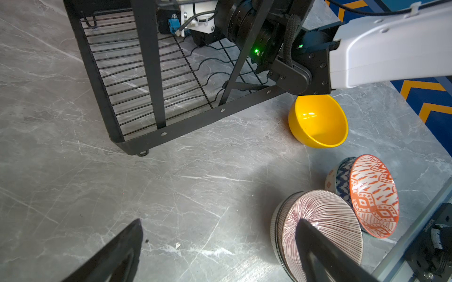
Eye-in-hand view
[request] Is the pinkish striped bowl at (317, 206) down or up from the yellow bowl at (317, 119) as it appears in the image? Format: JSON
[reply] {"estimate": "down"}
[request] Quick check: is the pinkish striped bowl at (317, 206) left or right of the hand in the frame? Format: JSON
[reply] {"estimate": "right"}
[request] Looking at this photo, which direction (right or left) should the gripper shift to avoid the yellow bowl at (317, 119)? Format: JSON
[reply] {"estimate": "left"}
